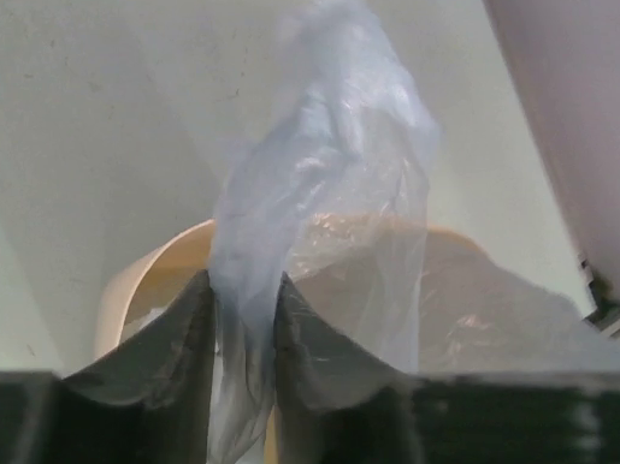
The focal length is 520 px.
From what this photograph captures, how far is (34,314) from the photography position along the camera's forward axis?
40.5cm

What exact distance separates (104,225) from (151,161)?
7.3 centimetres

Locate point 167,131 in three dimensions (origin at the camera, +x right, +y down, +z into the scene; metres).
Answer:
(-0.134, -0.094, 0.470)

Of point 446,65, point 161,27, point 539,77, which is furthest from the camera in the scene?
point 539,77

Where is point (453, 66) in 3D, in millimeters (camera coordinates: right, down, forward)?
(169, -199, 639)

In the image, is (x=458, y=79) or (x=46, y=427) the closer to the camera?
(x=46, y=427)

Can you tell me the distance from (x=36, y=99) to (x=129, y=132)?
83 mm

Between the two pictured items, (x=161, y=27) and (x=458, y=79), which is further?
(x=458, y=79)

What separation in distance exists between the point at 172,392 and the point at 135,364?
1.4 cm

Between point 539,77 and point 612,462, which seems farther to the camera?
point 539,77

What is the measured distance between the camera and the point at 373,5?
1.948 feet

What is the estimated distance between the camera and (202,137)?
1.594 ft

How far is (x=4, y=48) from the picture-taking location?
0.41 metres

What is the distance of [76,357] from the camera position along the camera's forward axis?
417 millimetres

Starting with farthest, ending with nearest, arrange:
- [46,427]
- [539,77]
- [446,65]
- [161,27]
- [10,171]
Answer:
[539,77]
[446,65]
[161,27]
[10,171]
[46,427]

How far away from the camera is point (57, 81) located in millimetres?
428

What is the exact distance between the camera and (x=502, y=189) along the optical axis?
0.66 meters

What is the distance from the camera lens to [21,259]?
403mm

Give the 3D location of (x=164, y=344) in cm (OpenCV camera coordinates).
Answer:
(-2.6, 2.0, 8.9)

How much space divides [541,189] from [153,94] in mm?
493

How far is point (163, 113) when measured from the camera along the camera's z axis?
1.540 ft

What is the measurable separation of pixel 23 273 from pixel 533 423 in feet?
1.47

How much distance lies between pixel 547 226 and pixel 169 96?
1.616 ft
